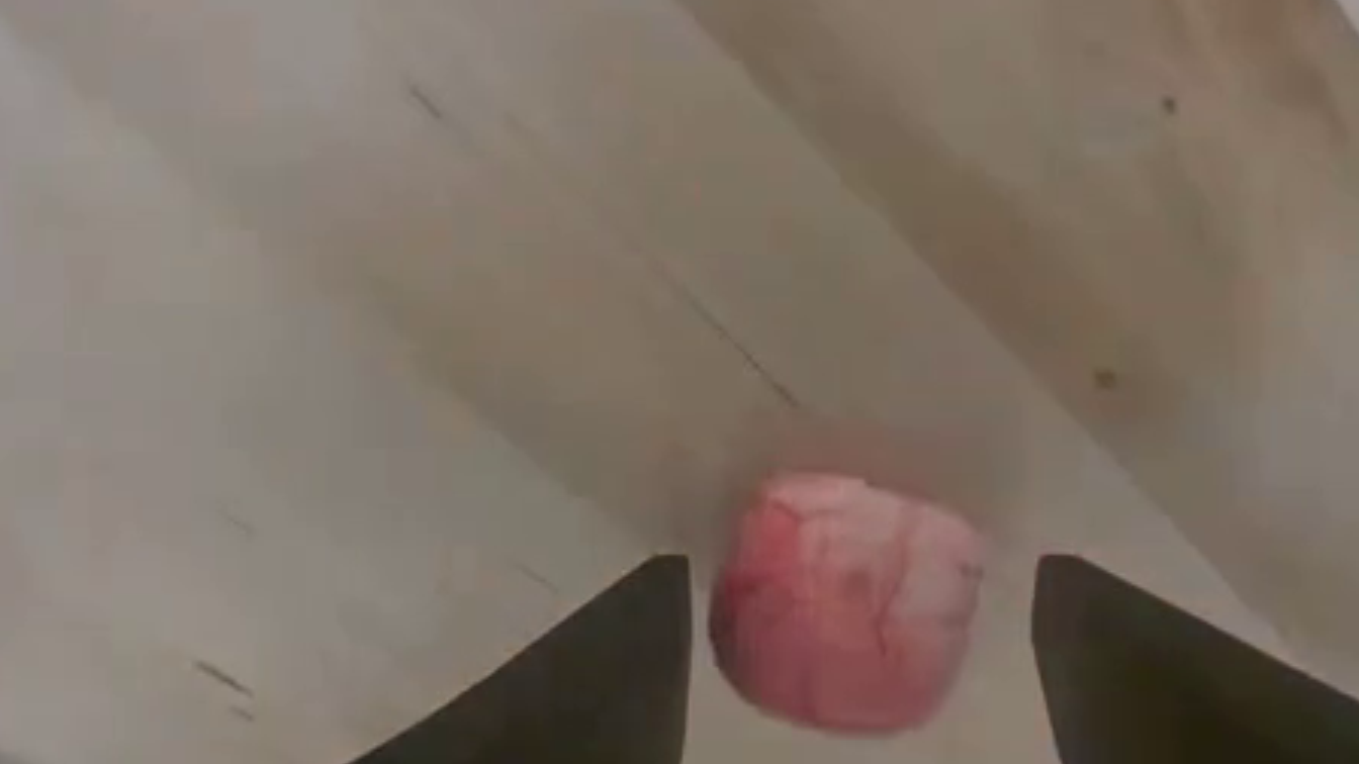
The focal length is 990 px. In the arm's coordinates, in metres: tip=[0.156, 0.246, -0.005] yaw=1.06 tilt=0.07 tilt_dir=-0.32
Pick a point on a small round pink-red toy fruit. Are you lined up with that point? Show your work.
Small round pink-red toy fruit: at (847, 613)
Spot straight below the gripper: (878, 585)
Error right in the picture ≈ -0.004 m
Error up in the picture ≈ 0.001 m
Picture right, in the arm's axes = (cos(yaw), sin(yaw)) = (cos(1.06), sin(1.06)) = (0.489, 0.872)
Picture up, in the arm's axes = (-sin(yaw), cos(yaw)) = (-0.872, 0.489)
Move = error right × picture right + error up × picture up = -0.004 × (0.489, 0.872) + 0.001 × (-0.872, 0.489) = (-0.003, -0.003) m
Target = tip + move = (0.156, 0.246) + (-0.003, -0.003) = (0.153, 0.243) m
Distance to move = √((-0.003)² + (-0.003)²) = 0.004 m
Lined up (within 0.02 m)? 0.004 < 0.02, so yes
